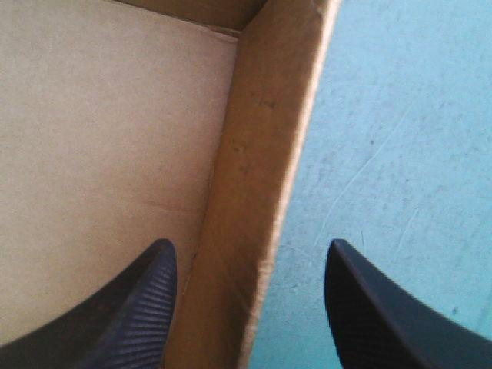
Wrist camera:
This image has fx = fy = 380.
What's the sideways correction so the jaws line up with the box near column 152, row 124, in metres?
Left: 0.048 m
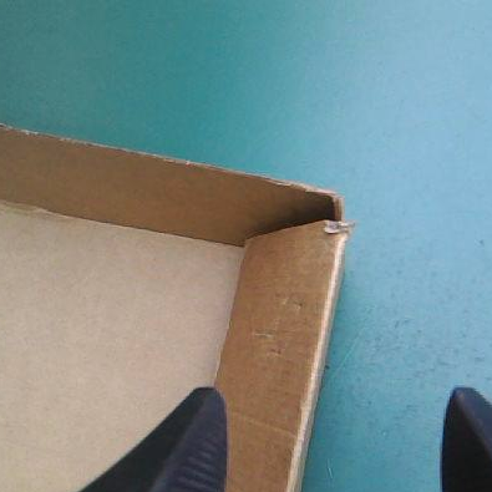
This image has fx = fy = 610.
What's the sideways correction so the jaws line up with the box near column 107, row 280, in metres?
Left: 0.130 m
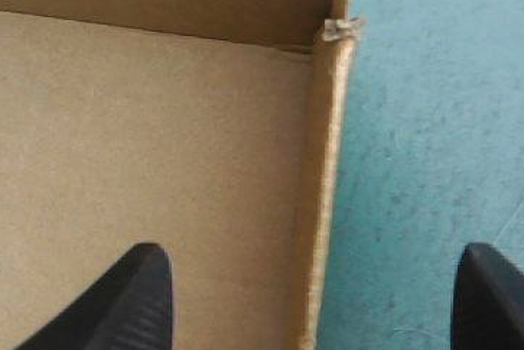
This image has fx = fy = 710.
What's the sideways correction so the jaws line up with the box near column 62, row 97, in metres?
Left: 0.094 m
